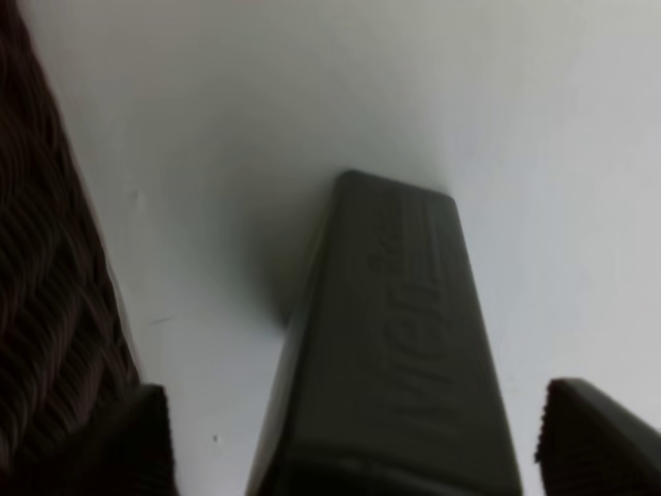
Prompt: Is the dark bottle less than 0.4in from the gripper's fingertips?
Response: no

